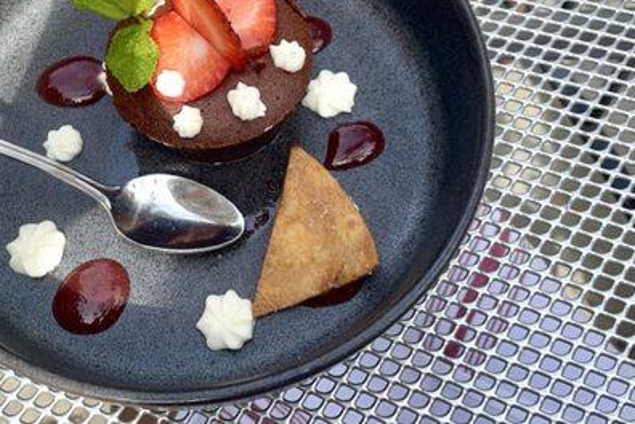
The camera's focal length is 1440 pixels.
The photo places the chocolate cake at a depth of 49.2 centimetres.
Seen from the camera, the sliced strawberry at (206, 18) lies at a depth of 48.3 centimetres.
